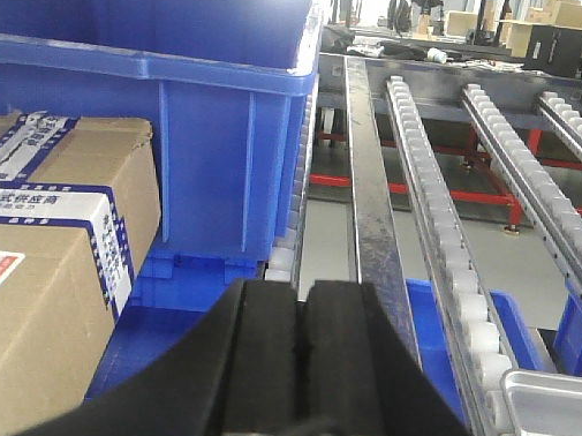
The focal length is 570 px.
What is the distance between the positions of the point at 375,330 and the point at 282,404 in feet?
0.079

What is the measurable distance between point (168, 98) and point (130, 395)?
0.349m

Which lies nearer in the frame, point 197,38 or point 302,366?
point 302,366

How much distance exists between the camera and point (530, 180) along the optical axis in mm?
725

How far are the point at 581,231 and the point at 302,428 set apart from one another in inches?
24.11

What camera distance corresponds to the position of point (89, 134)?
1.297 feet

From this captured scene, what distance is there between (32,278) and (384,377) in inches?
9.11

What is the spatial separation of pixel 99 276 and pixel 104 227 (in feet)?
0.094

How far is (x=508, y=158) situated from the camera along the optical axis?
0.785m

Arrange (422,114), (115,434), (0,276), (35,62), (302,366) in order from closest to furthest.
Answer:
1. (115,434)
2. (302,366)
3. (0,276)
4. (35,62)
5. (422,114)

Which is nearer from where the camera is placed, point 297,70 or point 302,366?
point 302,366

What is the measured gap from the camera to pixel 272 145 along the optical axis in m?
0.417

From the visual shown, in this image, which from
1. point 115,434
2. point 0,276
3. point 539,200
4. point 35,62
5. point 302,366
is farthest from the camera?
point 539,200

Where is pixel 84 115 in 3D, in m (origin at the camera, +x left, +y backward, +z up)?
(0.149, -0.409, 0.074)

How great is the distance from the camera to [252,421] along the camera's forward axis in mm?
79

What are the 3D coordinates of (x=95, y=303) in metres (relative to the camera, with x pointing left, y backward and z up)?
(0.114, -0.335, -0.050)

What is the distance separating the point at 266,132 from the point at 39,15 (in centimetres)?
42.3

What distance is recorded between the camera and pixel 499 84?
3.562 ft

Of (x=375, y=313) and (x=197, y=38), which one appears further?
(x=197, y=38)

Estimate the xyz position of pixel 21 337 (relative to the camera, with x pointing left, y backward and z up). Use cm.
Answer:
(11.5, -24.7, -5.1)

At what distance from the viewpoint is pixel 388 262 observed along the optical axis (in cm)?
48.7

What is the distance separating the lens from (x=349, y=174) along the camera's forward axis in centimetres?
69.5

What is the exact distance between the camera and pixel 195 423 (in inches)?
2.69
